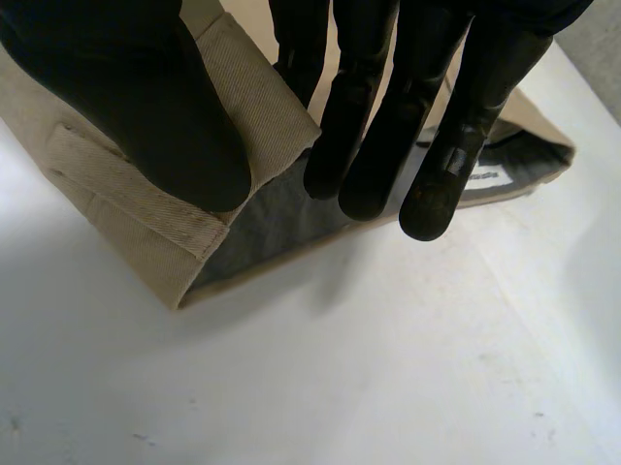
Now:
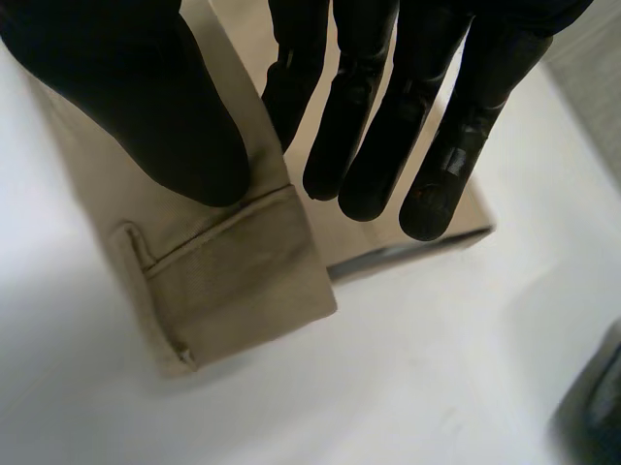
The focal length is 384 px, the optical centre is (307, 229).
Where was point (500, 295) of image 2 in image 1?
[554, 255]
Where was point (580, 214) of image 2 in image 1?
[602, 157]
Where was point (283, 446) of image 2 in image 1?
out of view
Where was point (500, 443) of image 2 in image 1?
[599, 438]
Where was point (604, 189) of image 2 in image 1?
[613, 130]
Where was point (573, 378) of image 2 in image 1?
out of view
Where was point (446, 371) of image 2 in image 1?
[523, 357]
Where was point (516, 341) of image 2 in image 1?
[582, 306]
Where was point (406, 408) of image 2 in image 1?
[491, 416]
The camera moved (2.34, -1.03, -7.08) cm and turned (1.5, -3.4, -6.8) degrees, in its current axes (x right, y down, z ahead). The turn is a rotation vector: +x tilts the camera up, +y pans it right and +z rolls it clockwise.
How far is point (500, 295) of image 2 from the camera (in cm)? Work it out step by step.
Match in image 1: (554, 255)
Lens distortion: small
Without the rotation = (554, 255) rotated by (-1.5, 3.4, 6.8) degrees = (583, 298)
Shift in x = 583 - 500 = 83 px
Pixels from centre = 583 - 307 = 276 px
Depth = (focal length * move right - pixels from centre * move ahead) / shift = (384 * 2.34 - 276 * (-7.08)) / 83 = (898.56 - (-1954.08)) / 83 = 2852.64 / 83 = 34.4 cm
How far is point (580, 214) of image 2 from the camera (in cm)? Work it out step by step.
Match in image 1: (602, 157)
Lens distortion: small
Without the rotation = (602, 157) rotated by (-1.5, 3.4, 6.8) degrees = (645, 202)
Shift in x = 645 - 580 = 65 px
Pixels from centre = 645 - 307 = 338 px
Depth = (focal length * move right - pixels from centre * move ahead) / shift = (384 * 2.34 - 338 * (-7.08)) / 65 = (898.56 - (-2393.04)) / 65 = 3291.6 / 65 = 50.6 cm
